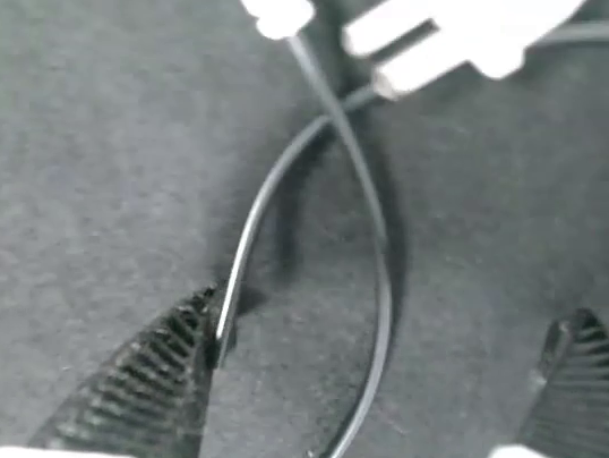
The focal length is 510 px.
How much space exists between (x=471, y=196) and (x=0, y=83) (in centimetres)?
9.5

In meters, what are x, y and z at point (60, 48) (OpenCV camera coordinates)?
(-0.045, -0.033, 0.093)

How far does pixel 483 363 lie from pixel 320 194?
59 millimetres

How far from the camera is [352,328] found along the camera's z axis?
0.122m

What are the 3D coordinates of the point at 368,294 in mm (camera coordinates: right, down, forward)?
(14, 15, 118)

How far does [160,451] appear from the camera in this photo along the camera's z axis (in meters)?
0.081

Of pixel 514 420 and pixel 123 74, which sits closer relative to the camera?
pixel 123 74

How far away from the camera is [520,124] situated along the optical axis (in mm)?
102

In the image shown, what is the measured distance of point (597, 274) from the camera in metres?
0.117

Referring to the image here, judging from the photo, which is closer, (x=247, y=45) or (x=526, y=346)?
(x=247, y=45)

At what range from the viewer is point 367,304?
0.390 feet

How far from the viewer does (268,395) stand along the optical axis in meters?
0.130

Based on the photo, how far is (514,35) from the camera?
8.7cm

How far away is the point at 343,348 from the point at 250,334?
0.023 m

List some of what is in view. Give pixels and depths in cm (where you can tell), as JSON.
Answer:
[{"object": "black cable", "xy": [378, 227]}, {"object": "plug", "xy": [477, 16], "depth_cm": 8.5}]

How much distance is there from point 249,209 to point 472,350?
64 mm

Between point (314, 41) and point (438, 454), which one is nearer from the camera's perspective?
point (314, 41)

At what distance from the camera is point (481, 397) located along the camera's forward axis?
0.131 meters
